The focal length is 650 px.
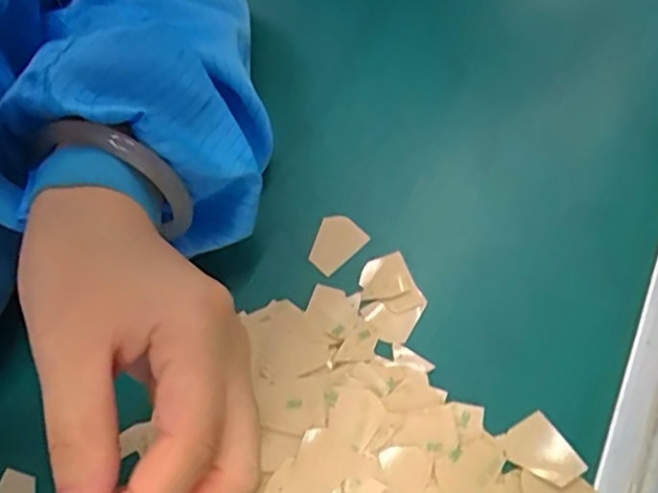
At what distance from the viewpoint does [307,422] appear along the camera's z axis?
27.0cm

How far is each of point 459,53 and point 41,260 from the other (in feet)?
1.474

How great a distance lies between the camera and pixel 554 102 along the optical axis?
52.9 cm

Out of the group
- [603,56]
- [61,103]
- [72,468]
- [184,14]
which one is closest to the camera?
[72,468]

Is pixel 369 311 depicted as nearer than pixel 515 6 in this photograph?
Yes

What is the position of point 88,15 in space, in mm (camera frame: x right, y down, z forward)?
(-101, -97, 272)

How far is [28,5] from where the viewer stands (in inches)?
10.34

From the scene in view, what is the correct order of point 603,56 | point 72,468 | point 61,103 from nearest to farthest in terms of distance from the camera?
point 72,468
point 61,103
point 603,56

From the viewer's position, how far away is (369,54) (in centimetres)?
60.3

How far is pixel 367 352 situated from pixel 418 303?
34 mm

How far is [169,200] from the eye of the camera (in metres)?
0.259

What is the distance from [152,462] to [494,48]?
475 millimetres

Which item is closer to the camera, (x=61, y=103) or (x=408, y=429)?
(x=61, y=103)

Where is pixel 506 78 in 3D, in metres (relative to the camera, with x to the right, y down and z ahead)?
(0.152, -0.144, 0.552)

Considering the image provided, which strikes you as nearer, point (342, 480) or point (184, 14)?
point (342, 480)

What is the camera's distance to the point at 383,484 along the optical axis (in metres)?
0.261

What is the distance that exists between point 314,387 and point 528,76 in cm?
37.1

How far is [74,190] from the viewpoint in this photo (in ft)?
0.737

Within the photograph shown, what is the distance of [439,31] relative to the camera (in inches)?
22.11

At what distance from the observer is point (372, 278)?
30.9 cm

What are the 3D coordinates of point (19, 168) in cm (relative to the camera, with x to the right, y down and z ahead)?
(-12.7, -3.2, 26.7)

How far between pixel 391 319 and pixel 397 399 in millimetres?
40

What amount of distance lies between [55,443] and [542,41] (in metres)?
0.473
